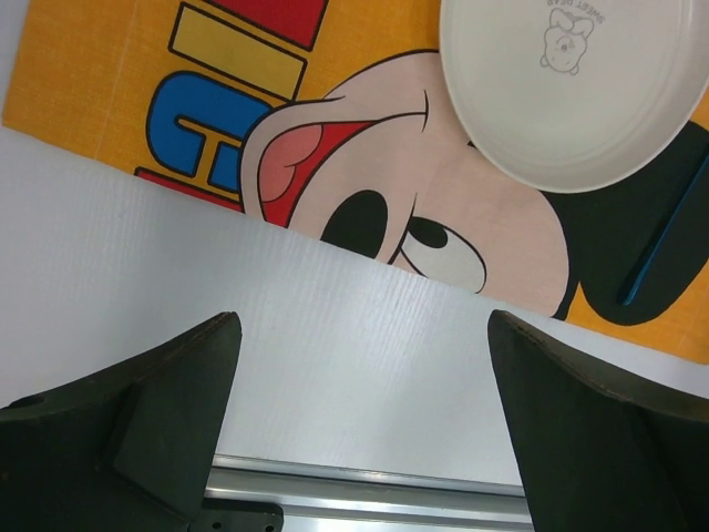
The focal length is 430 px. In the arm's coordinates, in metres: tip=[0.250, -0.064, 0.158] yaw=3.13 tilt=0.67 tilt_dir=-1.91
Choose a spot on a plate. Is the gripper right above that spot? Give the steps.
Plate: pixel (572, 91)
Spot straight below the gripper: (312, 244)
Offset right in the image: about 0.179 m
Offset up in the image: about 0.097 m
Image right, in the arm's axes = (cos(yaw), sin(yaw)) = (cos(3.13), sin(3.13)) = (-1.000, 0.012)
Image up, in the arm's axes = (-sin(yaw), cos(yaw)) = (-0.012, -1.000)
Move = offset right * image right + offset up * image up = 0.179 * (-1.000, 0.012) + 0.097 * (-0.012, -1.000) = (-0.180, -0.095) m
Target = tip + move = (0.250, -0.064) + (-0.180, -0.095) = (0.070, -0.159) m
Distance to move = sqrt((-0.180)^2 + (-0.095)^2) = 0.204 m
Lined up (within 0.02 m)? 0.204 >= 0.02, so no
